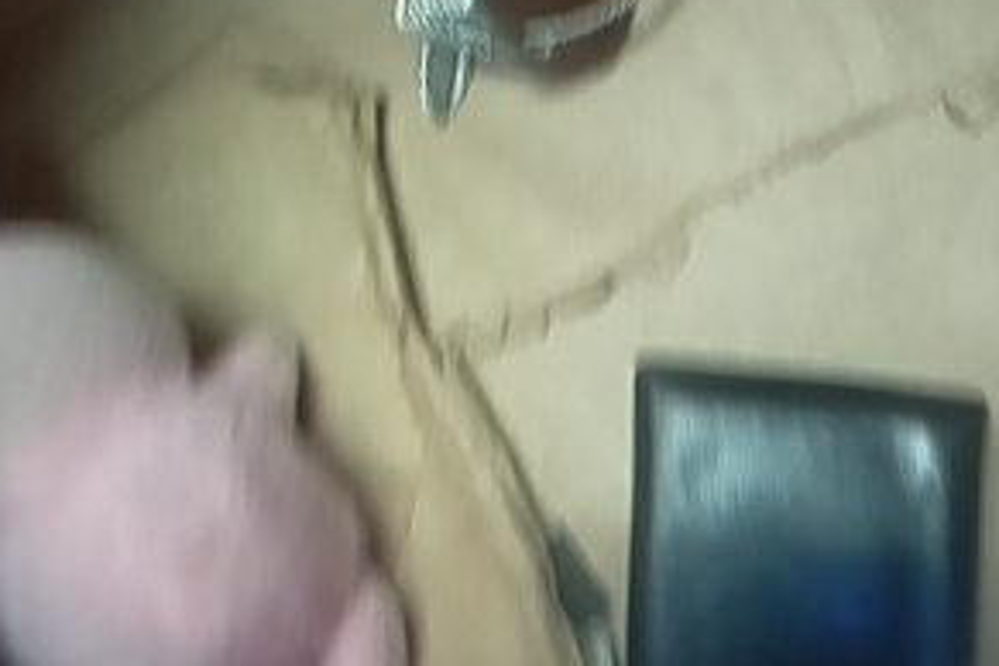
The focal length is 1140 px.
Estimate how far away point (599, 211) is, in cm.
16.3
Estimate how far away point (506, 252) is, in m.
0.165
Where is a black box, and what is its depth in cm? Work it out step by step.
Pixel: (808, 575)
Edges: (630, 571), (977, 583)
Size in the image = √((977 - 630)² + (583 - 571)²) = 347 px
Real size ≈ 4.2 cm
Distance = focal length · real size / size in the image = 1140 · 4.2 / 347 = 13.8 cm
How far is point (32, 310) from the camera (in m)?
0.137
